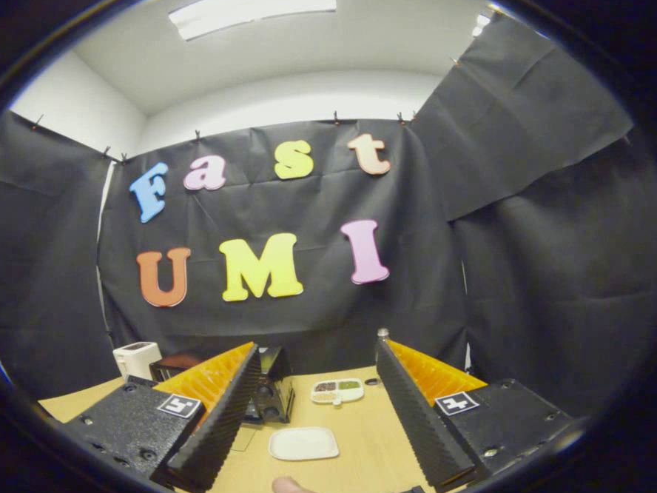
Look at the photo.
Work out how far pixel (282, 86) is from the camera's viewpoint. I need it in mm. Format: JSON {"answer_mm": 1550}
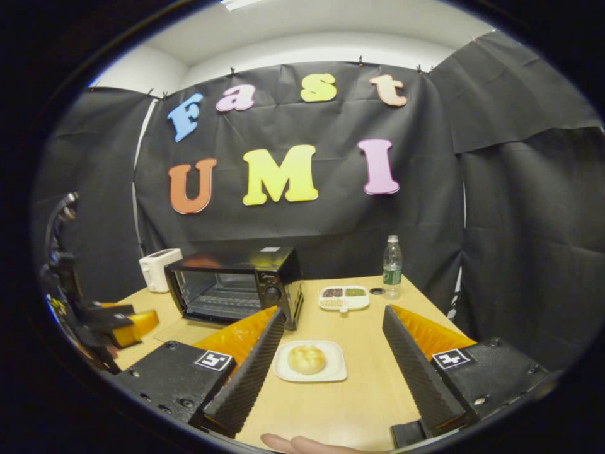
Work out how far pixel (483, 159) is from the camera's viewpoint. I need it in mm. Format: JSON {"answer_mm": 566}
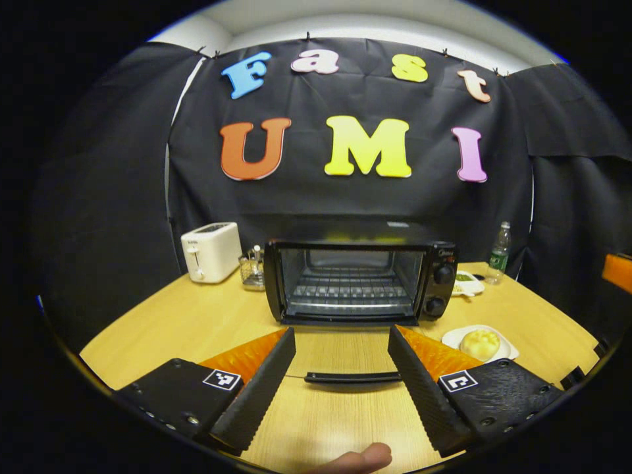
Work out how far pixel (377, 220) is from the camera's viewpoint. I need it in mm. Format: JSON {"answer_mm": 744}
